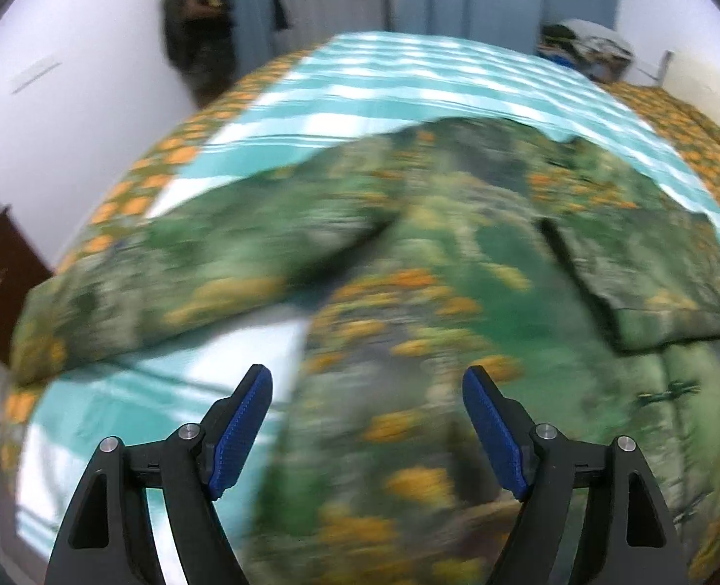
Operator: What's the depth of the large green garment at (442, 269) in this frame (inches)?
Robot: Approximately 8.2 inches
Operator: Based on this photo, what's the distance between point (155, 235) and the large green garment at (442, 269) (inches)?
Robot: Approximately 9.9 inches
Operator: From the camera, how far is point (587, 223) (inches)?
Robot: Approximately 9.3 inches
